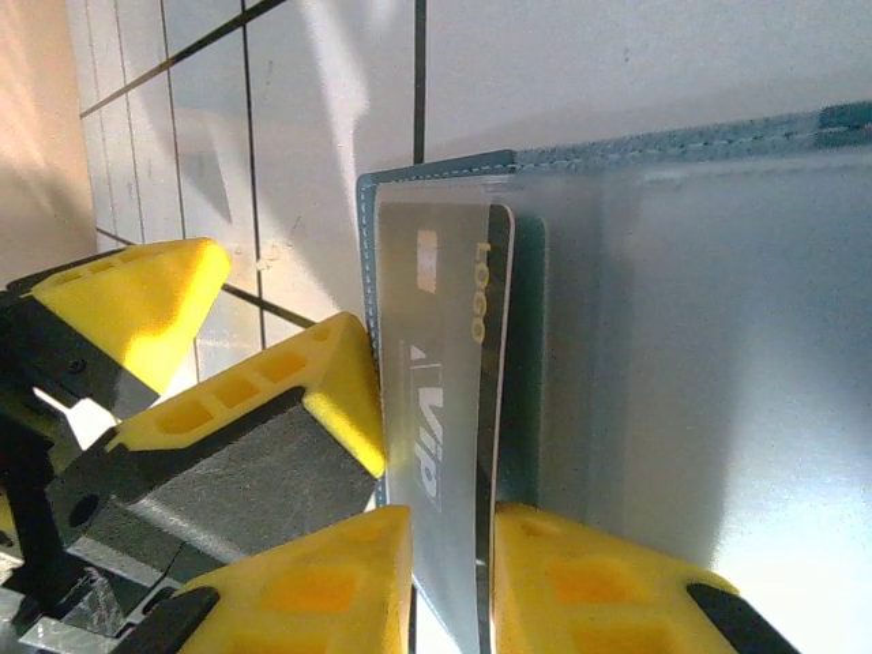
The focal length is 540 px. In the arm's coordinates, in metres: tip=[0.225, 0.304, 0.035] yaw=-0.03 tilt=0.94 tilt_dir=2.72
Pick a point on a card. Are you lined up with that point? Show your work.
Card: at (443, 354)
Spot straight below the gripper: (467, 522)
Error right in the picture ≈ -0.008 m
Error up in the picture ≈ 0.029 m
Picture right, in the arm's axes = (cos(yaw), sin(yaw)) = (cos(-0.03), sin(-0.03)) = (1.000, -0.030)
Picture up, in the arm's axes = (-sin(yaw), cos(yaw)) = (0.030, 1.000)
Move = error right × picture right + error up × picture up = -0.008 × (1.000, -0.030) + 0.029 × (0.030, 1.000) = (-0.007, 0.029) m
Goal = tip + move = (0.225, 0.304) + (-0.007, 0.029) = (0.218, 0.333) m
Distance to move = √((-0.007)² + 0.029²) = 0.030 m
Lined up (within 0.02 m)? 0.030 ≥ 0.02, so no
